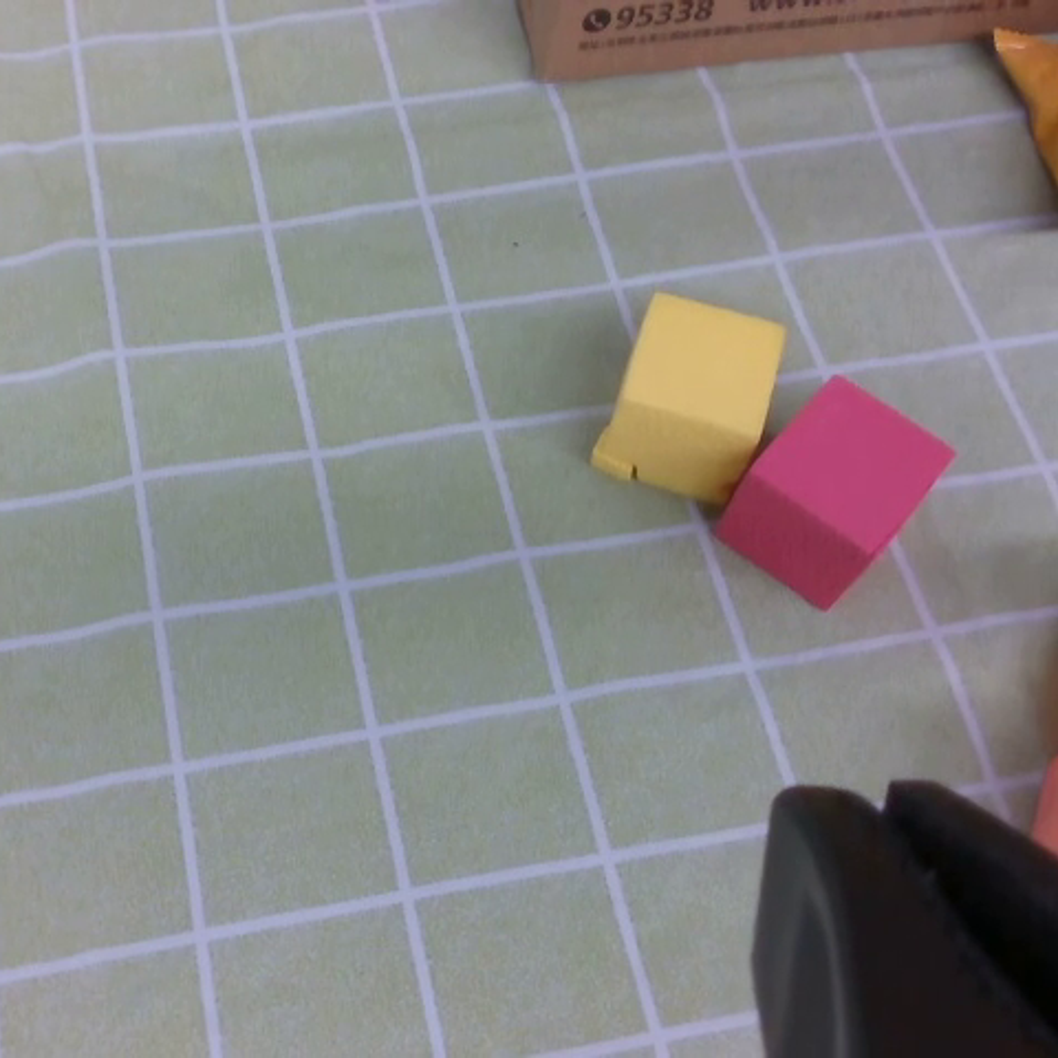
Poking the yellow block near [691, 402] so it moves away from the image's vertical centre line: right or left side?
left
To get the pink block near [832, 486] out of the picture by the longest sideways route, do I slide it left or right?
left
